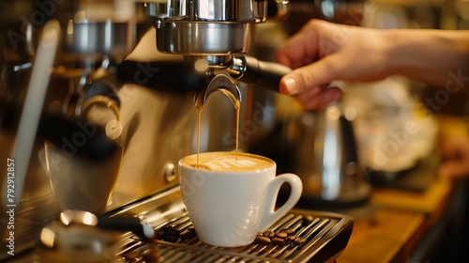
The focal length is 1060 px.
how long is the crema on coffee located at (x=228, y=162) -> My estimate is 8.3 centimeters.
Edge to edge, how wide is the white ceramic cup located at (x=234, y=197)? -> Somewhere near 8.2 centimeters.
